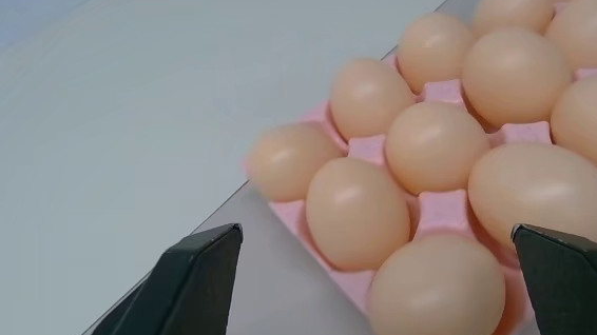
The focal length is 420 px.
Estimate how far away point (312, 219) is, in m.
0.159
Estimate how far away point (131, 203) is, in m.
0.242
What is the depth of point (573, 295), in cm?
7.9
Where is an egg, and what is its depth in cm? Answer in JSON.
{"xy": [437, 297], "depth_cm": 12.6}
